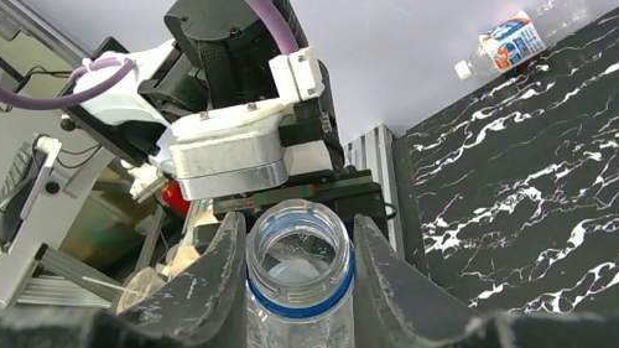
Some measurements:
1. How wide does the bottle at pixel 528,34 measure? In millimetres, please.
63 mm
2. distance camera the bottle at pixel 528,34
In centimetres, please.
68.0 cm
